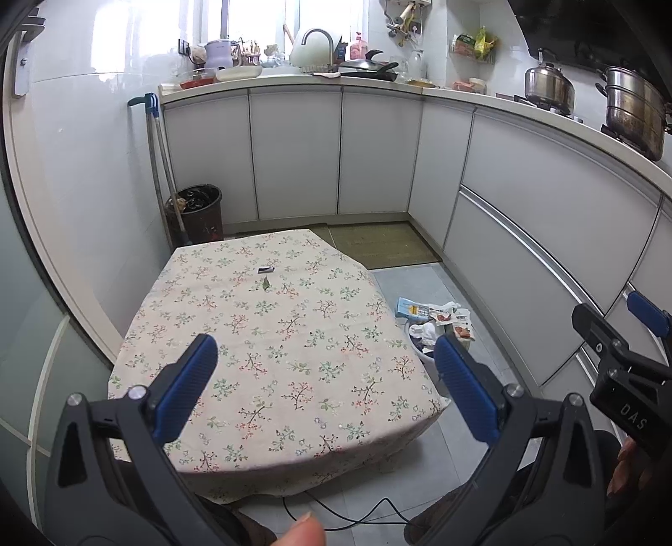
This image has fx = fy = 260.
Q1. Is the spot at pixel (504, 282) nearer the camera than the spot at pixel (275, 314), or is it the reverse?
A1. the spot at pixel (275, 314)

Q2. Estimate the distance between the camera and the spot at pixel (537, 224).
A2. 53.5 cm

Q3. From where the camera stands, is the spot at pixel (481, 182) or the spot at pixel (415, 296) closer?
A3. the spot at pixel (481, 182)

